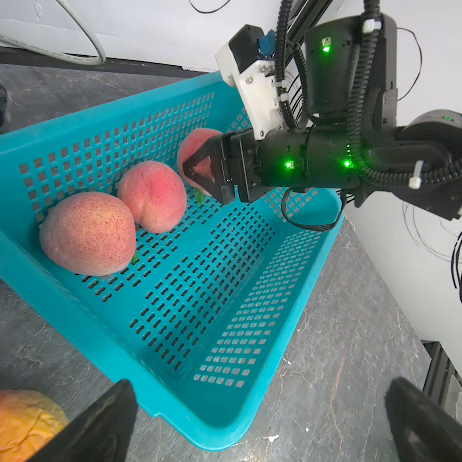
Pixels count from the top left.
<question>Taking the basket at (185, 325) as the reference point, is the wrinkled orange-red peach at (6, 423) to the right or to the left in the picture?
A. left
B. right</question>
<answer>A. left</answer>
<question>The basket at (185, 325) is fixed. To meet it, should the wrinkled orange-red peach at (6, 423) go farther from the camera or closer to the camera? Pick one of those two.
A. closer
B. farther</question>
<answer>B. farther</answer>
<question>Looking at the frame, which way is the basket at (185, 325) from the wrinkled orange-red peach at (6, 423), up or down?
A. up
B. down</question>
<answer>A. up</answer>
